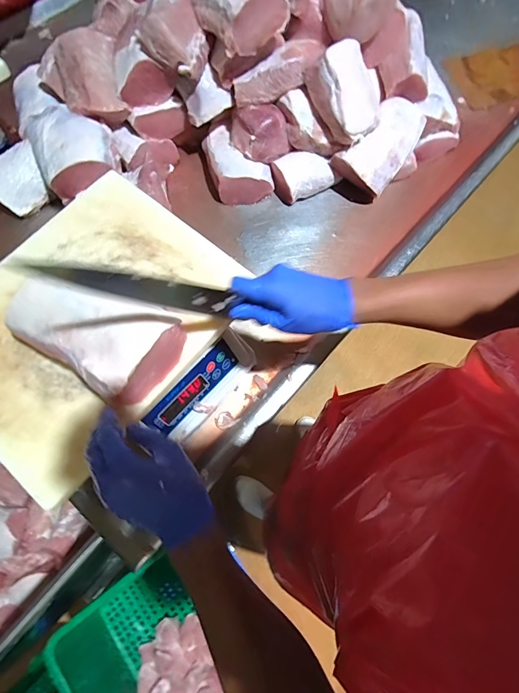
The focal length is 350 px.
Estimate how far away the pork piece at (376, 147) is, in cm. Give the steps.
Opposite edges: (415, 104), (350, 182)
Physical size ≈ 20.7 cm
Size in pixels = √((415 - 350)² + (182 - 104)²) = 102 px
Distance = focal length · physical size / size in pixels = 350 · 20.7 / 102 = 71.0 cm
